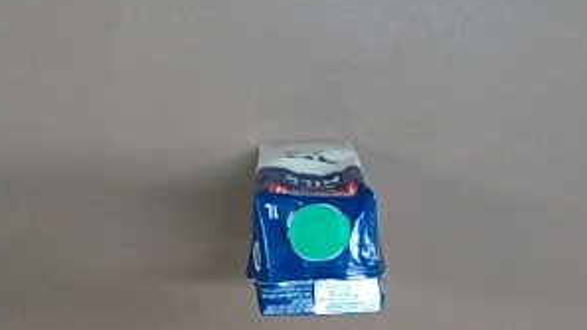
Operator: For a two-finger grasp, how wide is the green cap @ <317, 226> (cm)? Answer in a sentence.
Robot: For the green cap @ <317, 226>, the width is 3.8 centimeters.
